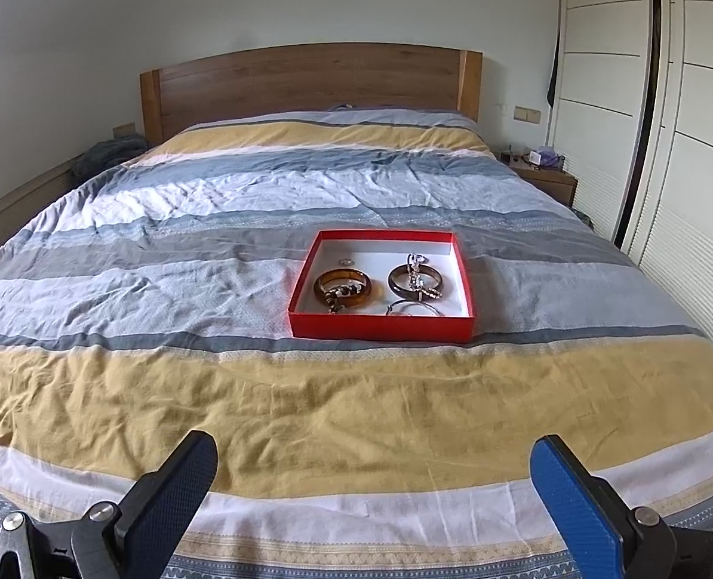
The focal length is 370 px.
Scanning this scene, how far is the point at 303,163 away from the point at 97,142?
1.675 meters

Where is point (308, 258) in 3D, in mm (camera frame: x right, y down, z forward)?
(-66, -43, 505)

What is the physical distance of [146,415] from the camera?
307 mm

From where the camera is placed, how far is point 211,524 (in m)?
0.213

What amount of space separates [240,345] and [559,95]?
2219 mm

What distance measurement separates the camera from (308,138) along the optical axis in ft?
4.785

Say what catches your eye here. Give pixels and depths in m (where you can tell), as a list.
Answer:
- wooden headboard [307, 77]: 1.703 m
- striped bedspread [307, 400]: 0.336 m
- dark bangle [417, 278]
- nightstand [546, 172]: 1.686 m
- amber bangle [343, 286]
- red box [381, 330]: 0.402 m

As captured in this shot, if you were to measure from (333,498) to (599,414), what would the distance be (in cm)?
27.3

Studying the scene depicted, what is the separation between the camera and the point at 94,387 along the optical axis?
1.093ft

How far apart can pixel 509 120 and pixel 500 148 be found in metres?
0.184

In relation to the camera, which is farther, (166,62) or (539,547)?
(166,62)

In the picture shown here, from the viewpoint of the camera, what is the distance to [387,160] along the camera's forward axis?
1.207 metres

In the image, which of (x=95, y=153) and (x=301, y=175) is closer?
(x=301, y=175)

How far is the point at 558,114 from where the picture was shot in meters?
1.760

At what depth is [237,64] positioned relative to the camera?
1.643 meters

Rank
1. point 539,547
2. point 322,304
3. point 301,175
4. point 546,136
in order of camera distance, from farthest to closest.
point 546,136, point 301,175, point 322,304, point 539,547

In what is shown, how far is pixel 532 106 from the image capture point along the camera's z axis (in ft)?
5.991

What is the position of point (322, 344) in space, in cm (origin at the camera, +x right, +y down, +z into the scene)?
(-3.8, 6.0, 40.4)
